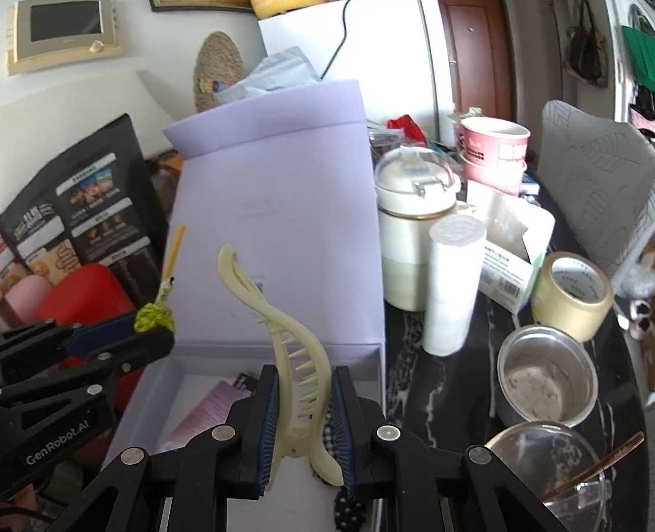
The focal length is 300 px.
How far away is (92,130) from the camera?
0.35 meters

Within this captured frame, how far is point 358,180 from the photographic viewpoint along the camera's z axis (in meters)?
0.27

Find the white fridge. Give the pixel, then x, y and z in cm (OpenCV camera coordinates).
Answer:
(392, 56), at (17.9, -55.5, 65.3)

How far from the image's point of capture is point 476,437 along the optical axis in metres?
0.20

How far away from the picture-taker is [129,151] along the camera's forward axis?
247 millimetres

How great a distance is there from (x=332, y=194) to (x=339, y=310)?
104mm

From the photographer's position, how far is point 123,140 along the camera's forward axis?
24.0 centimetres

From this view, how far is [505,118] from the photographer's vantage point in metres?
2.78

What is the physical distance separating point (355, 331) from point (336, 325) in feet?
0.05

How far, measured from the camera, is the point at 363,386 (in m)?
0.26

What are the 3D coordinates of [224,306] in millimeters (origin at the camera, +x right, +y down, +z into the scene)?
(-92, 36, 259)

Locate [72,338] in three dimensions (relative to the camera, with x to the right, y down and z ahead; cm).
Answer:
(-14.2, 3.7, 12.2)

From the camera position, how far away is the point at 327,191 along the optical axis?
272 millimetres

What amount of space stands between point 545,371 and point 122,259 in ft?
1.47

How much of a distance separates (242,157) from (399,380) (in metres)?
0.28

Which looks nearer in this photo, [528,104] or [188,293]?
[188,293]

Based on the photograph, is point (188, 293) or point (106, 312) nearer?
point (106, 312)

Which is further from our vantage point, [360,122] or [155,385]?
[360,122]
